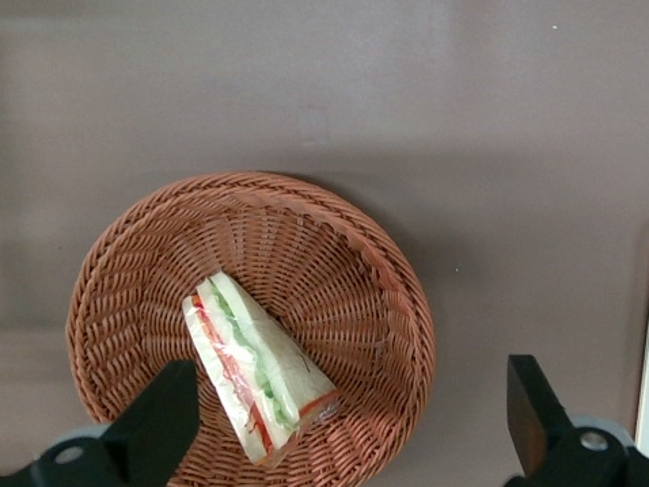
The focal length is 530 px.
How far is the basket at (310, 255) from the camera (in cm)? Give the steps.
Real size ≈ 29.7 cm
Edge pixels: (67, 330), (432, 330)
Apparent size = 432 - 67 = 365 px
Distance from the camera = focal length × real size / apparent size = 530 × 29.7 / 365 = 43.1 cm
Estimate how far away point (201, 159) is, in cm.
45.9
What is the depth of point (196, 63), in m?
0.45
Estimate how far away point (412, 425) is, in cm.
42.9
